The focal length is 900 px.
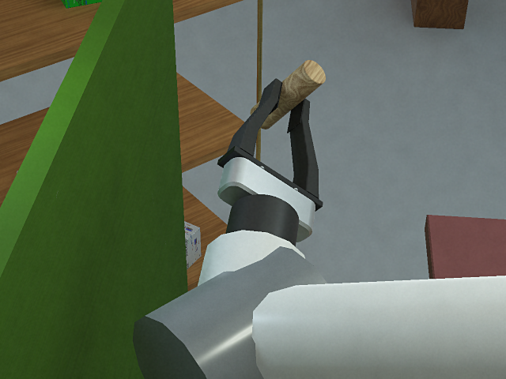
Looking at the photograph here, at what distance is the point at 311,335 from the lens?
542 mm

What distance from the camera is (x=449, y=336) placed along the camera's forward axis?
1.621ft

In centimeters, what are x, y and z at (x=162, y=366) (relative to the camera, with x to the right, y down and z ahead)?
(-5.9, 11.6, 59.2)

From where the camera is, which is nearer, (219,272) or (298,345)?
(298,345)

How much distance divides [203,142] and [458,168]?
114.3cm

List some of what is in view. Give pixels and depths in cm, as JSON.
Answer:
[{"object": "cylinder", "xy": [295, 90], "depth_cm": 76.3}]

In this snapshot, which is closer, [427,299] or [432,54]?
[427,299]

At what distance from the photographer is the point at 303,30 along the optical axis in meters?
3.167

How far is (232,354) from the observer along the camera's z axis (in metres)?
0.554

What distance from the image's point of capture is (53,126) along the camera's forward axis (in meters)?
0.651

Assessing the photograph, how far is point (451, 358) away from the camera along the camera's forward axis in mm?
493

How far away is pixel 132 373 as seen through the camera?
956mm

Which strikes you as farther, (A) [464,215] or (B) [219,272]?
(A) [464,215]

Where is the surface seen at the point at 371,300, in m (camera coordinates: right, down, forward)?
(0.070, 0.066, 0.535)

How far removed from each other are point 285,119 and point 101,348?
77.17 inches

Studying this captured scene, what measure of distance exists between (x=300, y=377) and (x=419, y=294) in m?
0.090

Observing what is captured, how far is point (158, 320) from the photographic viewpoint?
1.859ft

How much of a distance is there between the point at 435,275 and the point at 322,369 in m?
0.619
